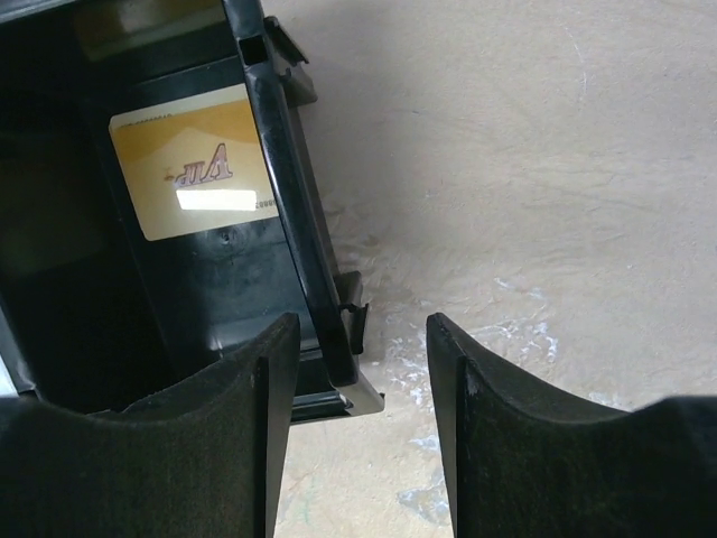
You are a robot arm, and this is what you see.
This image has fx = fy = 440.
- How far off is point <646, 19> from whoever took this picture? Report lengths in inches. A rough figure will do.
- 7 inches
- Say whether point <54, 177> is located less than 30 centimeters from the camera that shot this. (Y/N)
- Y
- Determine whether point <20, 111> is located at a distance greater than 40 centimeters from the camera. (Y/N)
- N
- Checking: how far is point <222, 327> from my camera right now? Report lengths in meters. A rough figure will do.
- 0.22 meters
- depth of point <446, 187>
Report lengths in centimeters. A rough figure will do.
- 21 centimeters
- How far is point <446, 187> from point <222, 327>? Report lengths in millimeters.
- 130 millimeters
